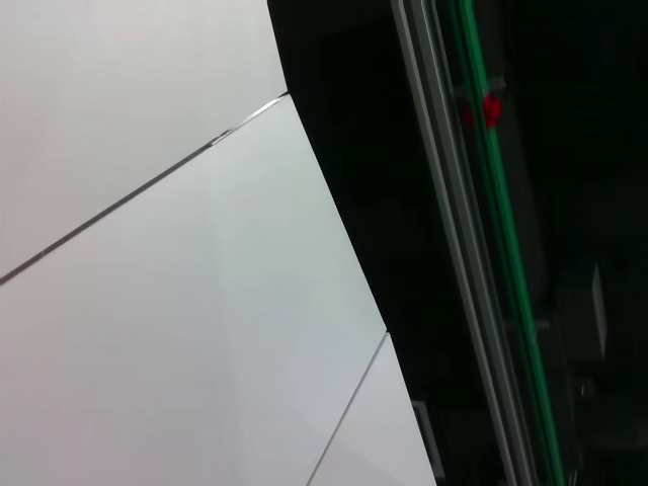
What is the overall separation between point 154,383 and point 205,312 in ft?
0.300

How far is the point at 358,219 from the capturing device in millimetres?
2266

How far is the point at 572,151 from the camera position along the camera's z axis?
2.063m

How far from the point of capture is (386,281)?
7.594 feet

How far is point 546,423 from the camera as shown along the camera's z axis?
7.285ft

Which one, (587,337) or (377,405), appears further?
(587,337)

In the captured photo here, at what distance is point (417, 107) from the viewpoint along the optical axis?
6.107ft

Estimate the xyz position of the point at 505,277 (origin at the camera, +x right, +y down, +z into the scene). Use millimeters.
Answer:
(632, 107, 2079)

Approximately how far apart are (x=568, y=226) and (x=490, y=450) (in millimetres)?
901

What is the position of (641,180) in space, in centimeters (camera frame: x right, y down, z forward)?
(105.1, -21.3, 202.2)

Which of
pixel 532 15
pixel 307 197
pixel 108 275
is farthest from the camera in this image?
pixel 532 15

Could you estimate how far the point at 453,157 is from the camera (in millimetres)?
1888

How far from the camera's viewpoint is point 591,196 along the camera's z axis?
210.6 cm

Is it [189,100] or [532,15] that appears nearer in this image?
[189,100]

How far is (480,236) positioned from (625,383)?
876 mm

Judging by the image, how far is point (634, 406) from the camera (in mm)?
2333

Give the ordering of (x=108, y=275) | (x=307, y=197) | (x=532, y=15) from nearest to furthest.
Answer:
1. (x=108, y=275)
2. (x=307, y=197)
3. (x=532, y=15)

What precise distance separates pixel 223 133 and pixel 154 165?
0.396 ft

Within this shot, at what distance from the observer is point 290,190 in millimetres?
747

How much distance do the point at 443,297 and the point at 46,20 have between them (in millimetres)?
1884

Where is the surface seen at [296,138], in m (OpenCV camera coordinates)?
(-0.027, -0.137, 0.784)

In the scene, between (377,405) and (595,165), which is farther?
(595,165)

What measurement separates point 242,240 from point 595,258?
187.2 centimetres
